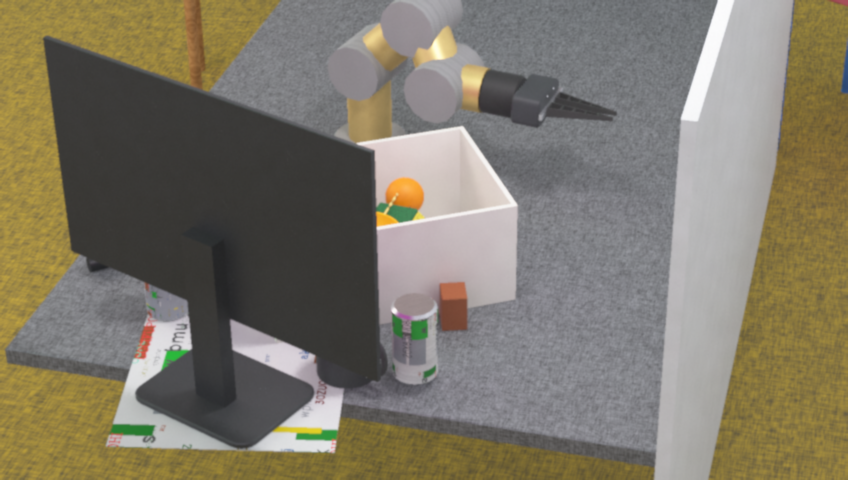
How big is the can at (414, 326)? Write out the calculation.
Physical span ≈ 13.3 cm
Opposite edges: (414, 293), (414, 384)
Apparent span = 384 - 293 = 91 px
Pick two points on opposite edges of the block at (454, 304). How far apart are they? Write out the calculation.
Physical span ≈ 7.1 cm
Opposite edges: (454, 282), (454, 329)
Apparent span = 329 - 282 = 47 px
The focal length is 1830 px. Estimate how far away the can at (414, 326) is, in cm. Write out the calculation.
Depth = focal length × physical span / apparent span = 1830 × 13.3 / 91 = 267.5 cm
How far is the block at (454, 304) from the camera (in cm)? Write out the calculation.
Depth = focal length × physical span / apparent span = 1830 × 7.1 / 47 = 276.4 cm
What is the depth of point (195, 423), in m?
2.558
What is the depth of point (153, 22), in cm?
511.8
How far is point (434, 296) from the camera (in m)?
2.780
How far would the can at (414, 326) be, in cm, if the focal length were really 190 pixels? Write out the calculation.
Depth = focal length × physical span / apparent span = 190 × 13.3 / 91 = 27.8 cm
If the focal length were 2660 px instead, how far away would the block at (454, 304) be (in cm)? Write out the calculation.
Depth = focal length × physical span / apparent span = 2660 × 7.1 / 47 = 401.8 cm
